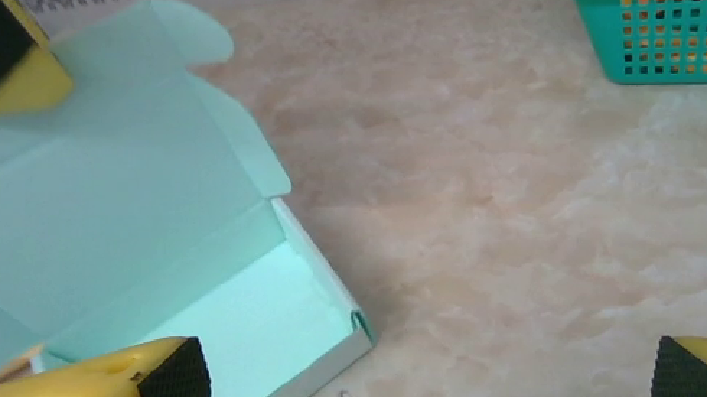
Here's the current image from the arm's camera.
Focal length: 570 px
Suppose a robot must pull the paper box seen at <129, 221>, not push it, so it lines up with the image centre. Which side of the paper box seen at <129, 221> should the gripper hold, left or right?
right

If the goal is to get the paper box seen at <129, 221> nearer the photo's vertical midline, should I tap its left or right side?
left

